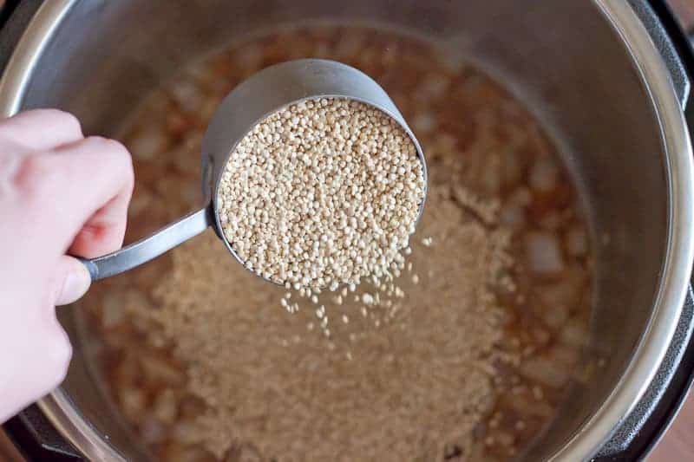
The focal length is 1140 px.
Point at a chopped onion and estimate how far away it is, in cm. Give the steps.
Location: (544, 252)
Opposite edges: (532, 232), (554, 272)
Span in the image = sqrt((554 - 532)^2 + (272 - 232)^2) = 46 px
Real span ≈ 2.0 cm
Depth = focal length * real span / span in the image = 1140 * 2.0 / 46 = 49.6 cm
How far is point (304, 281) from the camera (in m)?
0.438
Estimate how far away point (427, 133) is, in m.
0.502
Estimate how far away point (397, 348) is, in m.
0.484
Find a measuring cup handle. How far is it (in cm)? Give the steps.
Location: (150, 244)
Opposite edges: (89, 272), (212, 215)
Span in the image = sqrt((212 - 89)^2 + (272 - 215)^2) = 136 px
Real span ≈ 4.4 cm
Depth = focal length * real span / span in the image = 1140 * 4.4 / 136 = 36.9 cm
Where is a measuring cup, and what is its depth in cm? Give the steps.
Location: (233, 129)
Opposite edges: (90, 272), (350, 67)
Span in the image = sqrt((350 - 90)^2 + (272 - 67)^2) = 331 px
Real span ≈ 12.0 cm
Depth = focal length * real span / span in the image = 1140 * 12.0 / 331 = 41.3 cm
